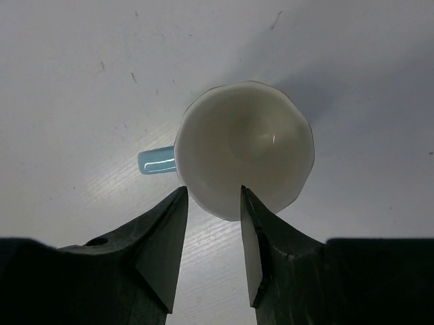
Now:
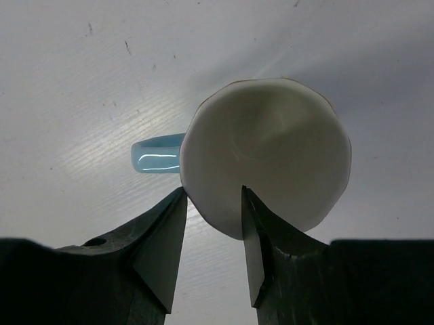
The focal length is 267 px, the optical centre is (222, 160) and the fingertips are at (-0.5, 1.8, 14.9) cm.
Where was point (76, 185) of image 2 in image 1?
[96, 201]
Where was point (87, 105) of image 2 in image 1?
[102, 130]
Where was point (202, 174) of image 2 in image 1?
[197, 173]
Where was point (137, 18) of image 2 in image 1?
[141, 53]
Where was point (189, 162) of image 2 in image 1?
[184, 161]
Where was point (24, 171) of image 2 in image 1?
[51, 192]
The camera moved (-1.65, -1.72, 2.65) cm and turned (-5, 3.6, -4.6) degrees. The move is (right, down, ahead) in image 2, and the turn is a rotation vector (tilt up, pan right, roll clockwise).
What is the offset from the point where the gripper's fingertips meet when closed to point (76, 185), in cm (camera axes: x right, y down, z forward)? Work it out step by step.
Same point in image 1: (96, 201)
Lens distortion: small
Without the rotation = (96, 201) rotated by (5, -3.6, 4.6) degrees = (74, 167)
Disparity in y = 167 - 185 = -18 px
Pixels from centre = 167 - 160 = 7 px
Depth = (focal length * move down - pixels from centre * move ahead) / disparity = (267 * (-1.72) - 7 * 2.65) / (-18) = (-459.24 - 18.55) / (-18) = -477.79 / (-18) = 26.5 cm
Right of the camera = (x - centre x) * depth / focal length = (76 - 222) * 26.5 / 267 = -14.5 cm
Down from the camera = (y - centre y) * depth / focal length = (185 - 160) * 26.5 / 267 = 2.5 cm
From the fingertips = (right, down, depth) - fingertips = (-14.5, 2.5, 26.5) - (-0.5, 1.8, 14.9) = (-14.0, 0.7, 11.6) cm
Would the fingertips close on that exact spot? no
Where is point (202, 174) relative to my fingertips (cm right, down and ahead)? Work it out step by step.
Same point in image 1: (197, 173)
Lens distortion: small
Without the rotation = (197, 173) rotated by (5, -3.6, 4.6) degrees = (180, 147)
Disparity in y = 147 - 174 = -27 px
Pixels from centre = 147 - 160 = -13 px
Depth = (focal length * move down - pixels from centre * move ahead) / disparity = (267 * (-1.72) - (-13) * 2.65) / (-27) = (-459.24 - (-34.45)) / (-27) = -424.79 / (-27) = 15.7 cm
Right of the camera = (x - centre x) * depth / focal length = (202 - 222) * 15.7 / 267 = -1.2 cm
Down from the camera = (y - centre y) * depth / focal length = (174 - 160) * 15.7 / 267 = 0.8 cm
From the fingertips = (right, down, depth) - fingertips = (-1.2, 0.8, 15.7) - (-0.5, 1.8, 14.9) = (-0.7, -1.0, 0.8) cm
Would the fingertips close on that exact spot? maybe
